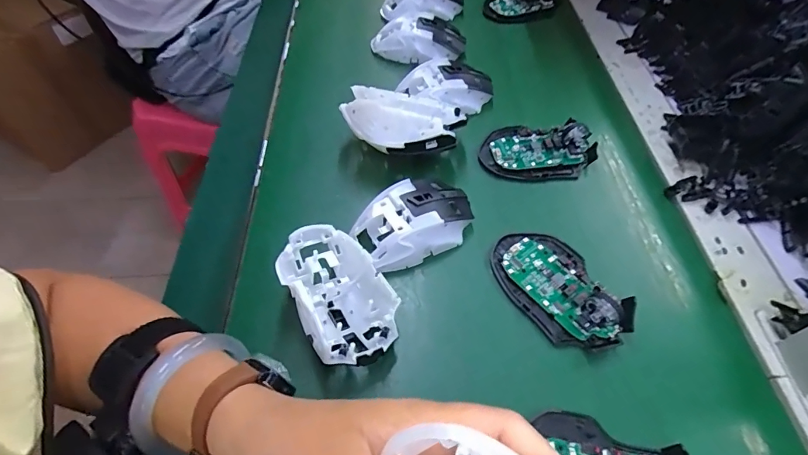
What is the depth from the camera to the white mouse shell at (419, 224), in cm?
35.7
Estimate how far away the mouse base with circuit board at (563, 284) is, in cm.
33.0
